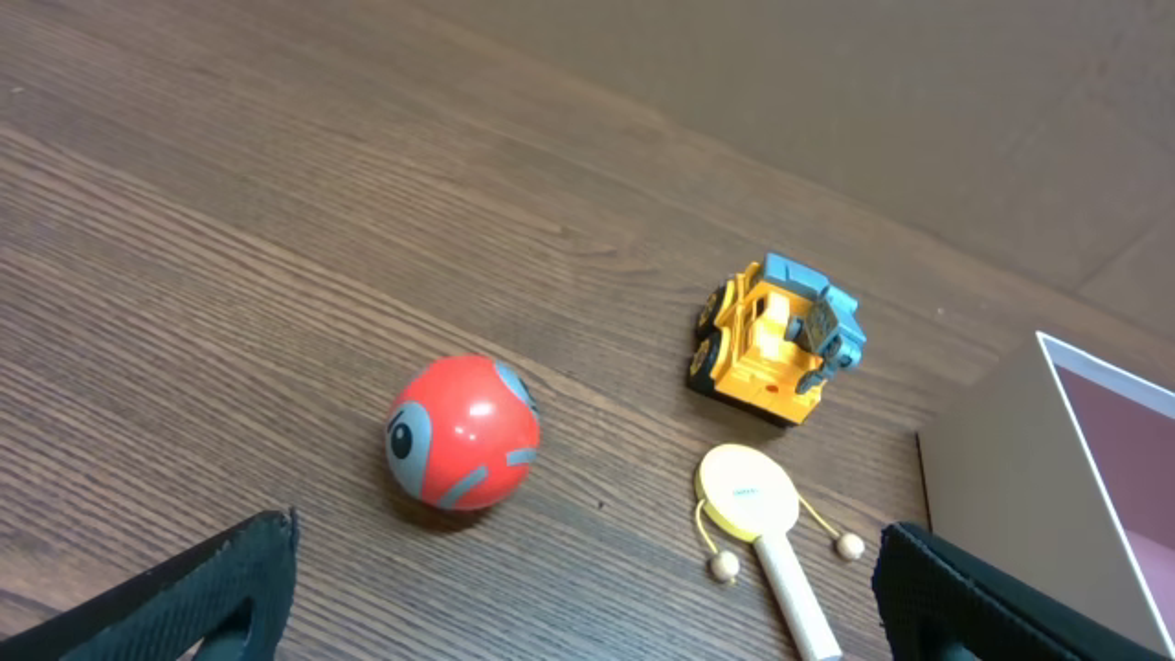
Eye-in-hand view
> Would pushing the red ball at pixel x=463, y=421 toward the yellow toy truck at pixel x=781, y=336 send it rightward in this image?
yes
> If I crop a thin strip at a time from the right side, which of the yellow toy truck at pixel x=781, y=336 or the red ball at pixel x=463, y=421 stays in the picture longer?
the red ball
